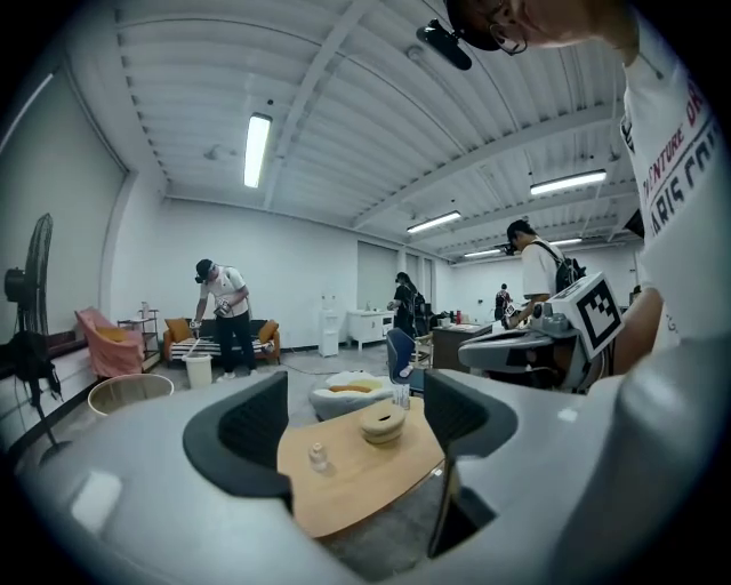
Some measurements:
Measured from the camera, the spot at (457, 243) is 5.18 m away.
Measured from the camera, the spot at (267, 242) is 2.98 m away.
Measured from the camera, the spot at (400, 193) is 2.65 m away.
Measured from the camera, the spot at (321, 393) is 1.15 m away.
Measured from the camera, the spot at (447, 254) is 5.34 m away.
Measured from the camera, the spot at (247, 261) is 2.75 m away.
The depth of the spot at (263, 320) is 2.81 m.
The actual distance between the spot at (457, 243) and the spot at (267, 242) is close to 5.43 m.
